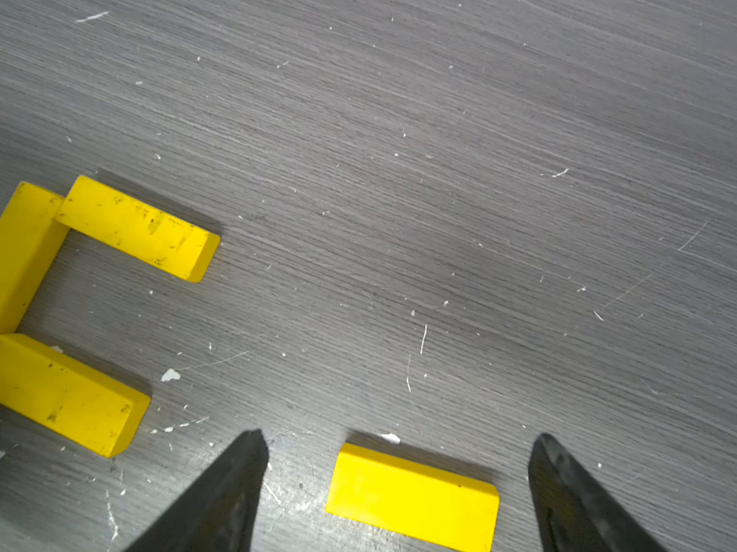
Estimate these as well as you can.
Query: Along the gripper frame's vertical axis, how far is the side block near x=98, y=211 from where the gripper points? Answer in cm.
Result: Jog 1.2 cm up.
Query: Give the lateral move that would center the gripper on the side block near x=98, y=211. Answer in cm.
Result: Something like 19.3 cm to the left.
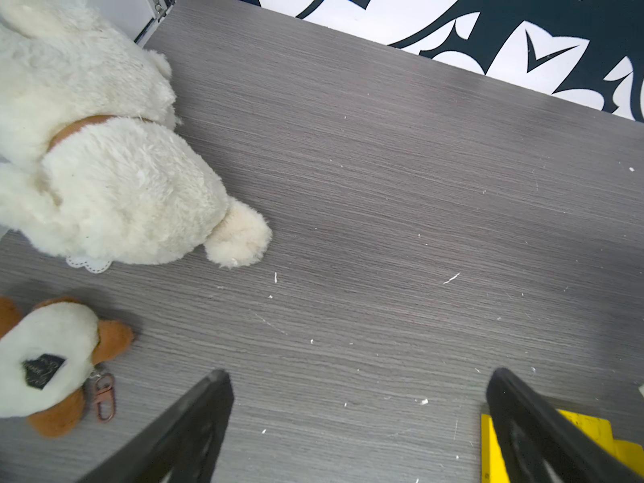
Query: Along the gripper frame's vertical axis, how far is the white plush toy near x=107, y=190 from where the gripper points? Answer in cm.
Result: Jog 3.2 cm up.
Query: Give the lateral move that would center the gripper on the white plush toy near x=107, y=190. Answer in cm.
Result: Something like 16.2 cm to the left.
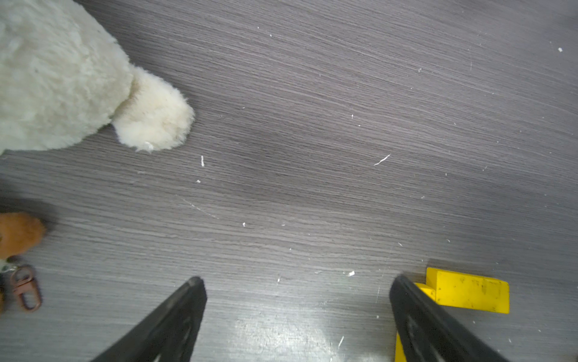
Query: Along the gripper frame's vertical axis, how far is the yellow building block near x=462, y=290 from where the gripper points? Answer in cm.
Result: Jog 10.2 cm down.
Query: Give the lateral move that would center the gripper on the white plush toy near x=73, y=86. Answer in cm.
Result: Something like 13.0 cm to the left.
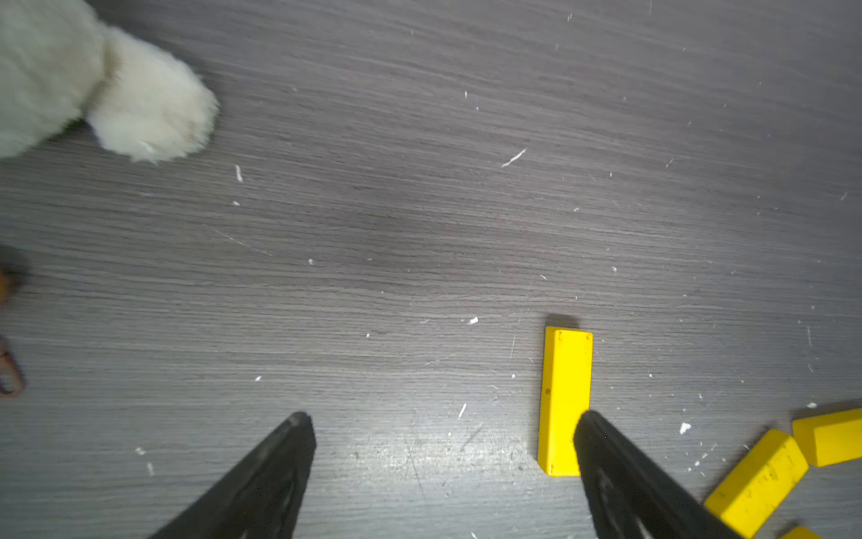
Query: Along the gripper frame's vertical axis, how far is the white plush toy near x=133, y=94 from where the gripper points? Answer in cm.
Result: Jog 9.0 cm up.
Query: Give the lateral move that would center the gripper on the white plush toy near x=133, y=94. Answer in cm.
Result: Something like 16.2 cm to the left.
